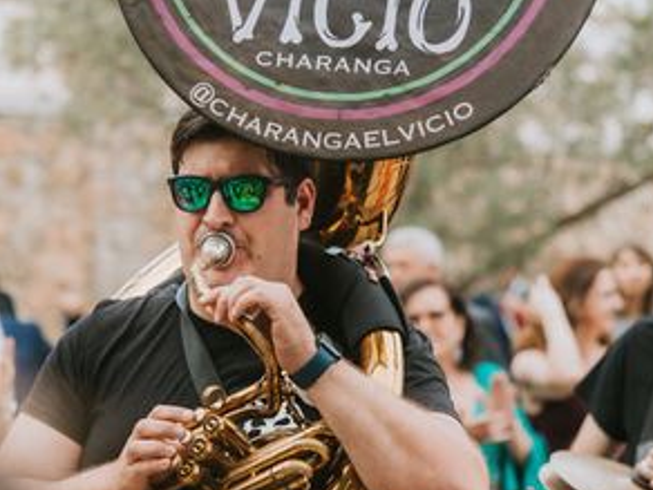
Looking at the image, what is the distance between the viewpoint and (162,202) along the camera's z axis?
14.6 m

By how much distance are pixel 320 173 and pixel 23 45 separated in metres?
10.9

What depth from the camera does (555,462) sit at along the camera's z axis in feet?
12.6

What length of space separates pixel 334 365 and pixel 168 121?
1050cm

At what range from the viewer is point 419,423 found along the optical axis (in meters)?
2.63

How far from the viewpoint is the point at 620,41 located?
1386cm

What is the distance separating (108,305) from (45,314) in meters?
11.9

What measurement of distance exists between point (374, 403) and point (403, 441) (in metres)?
0.07

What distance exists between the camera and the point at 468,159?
13.5m

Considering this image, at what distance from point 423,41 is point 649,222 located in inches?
594

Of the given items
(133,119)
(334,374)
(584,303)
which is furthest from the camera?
(133,119)

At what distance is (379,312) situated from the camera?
9.34ft

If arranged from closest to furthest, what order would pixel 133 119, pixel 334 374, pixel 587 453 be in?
pixel 334 374 → pixel 587 453 → pixel 133 119

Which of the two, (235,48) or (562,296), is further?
(562,296)

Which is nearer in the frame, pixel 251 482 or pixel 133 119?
pixel 251 482

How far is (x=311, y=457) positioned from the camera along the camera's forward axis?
8.69 feet

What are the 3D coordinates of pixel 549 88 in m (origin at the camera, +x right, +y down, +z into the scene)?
(1.76, -1.24, 13.71)

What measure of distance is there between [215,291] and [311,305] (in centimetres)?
34

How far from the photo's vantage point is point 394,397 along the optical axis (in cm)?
264

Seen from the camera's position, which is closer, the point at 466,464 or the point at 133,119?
the point at 466,464

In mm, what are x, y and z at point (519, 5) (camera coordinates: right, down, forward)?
(299, -370, 2683)

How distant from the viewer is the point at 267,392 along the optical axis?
2701 millimetres

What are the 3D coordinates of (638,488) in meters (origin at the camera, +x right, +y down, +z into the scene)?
(0.71, 0.55, 3.88)
